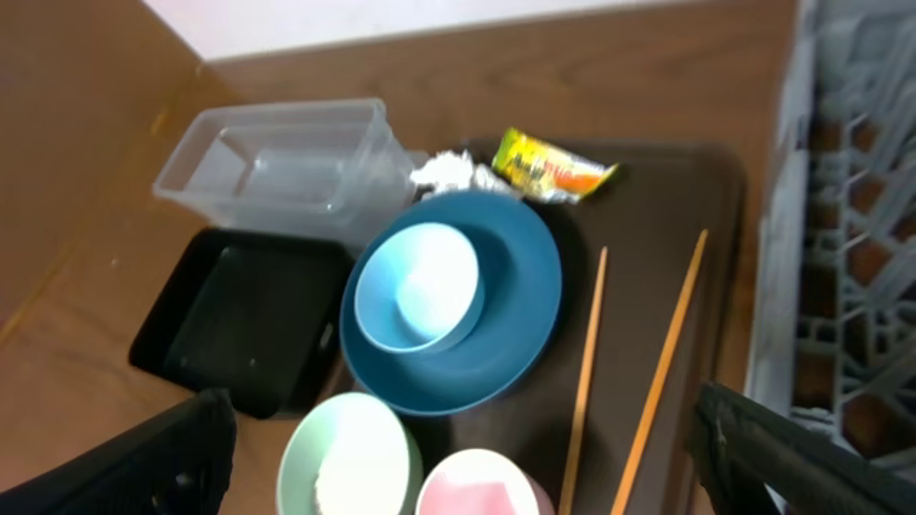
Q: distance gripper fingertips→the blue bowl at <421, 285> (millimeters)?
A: Looks like 355 mm.
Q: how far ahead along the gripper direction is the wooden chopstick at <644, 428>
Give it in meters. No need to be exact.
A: Looks like 0.17 m.
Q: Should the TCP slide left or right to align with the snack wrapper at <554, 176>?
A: My answer: right.
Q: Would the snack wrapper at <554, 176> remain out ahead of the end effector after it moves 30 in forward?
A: No.
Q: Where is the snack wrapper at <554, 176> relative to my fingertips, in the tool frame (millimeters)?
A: In the gripper frame, the offset from the fingertips to the snack wrapper at <554, 176> is 93 mm to the right, 43 mm down and 359 mm forward.
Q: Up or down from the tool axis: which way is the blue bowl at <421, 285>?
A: In the gripper's frame, pointing straight at the blue bowl at <421, 285> requires the gripper to move down.
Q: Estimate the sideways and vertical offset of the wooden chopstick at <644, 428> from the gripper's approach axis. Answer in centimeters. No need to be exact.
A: The in-plane displacement from the gripper axis to the wooden chopstick at <644, 428> amounts to 13 cm to the right and 17 cm down.
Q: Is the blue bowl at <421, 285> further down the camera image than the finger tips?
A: No.
